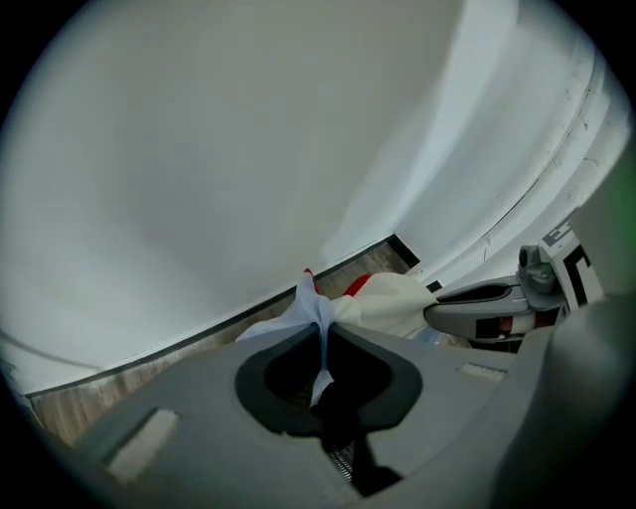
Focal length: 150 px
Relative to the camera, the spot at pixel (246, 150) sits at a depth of 12.9 centimetres.
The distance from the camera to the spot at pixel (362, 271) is 76.3 centimetres.
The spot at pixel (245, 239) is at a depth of 22.5 centimetres.
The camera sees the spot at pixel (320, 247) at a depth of 42.4 centimetres.
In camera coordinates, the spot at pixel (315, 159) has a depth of 19.2 centimetres.
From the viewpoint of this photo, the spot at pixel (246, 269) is 28.6 centimetres away.
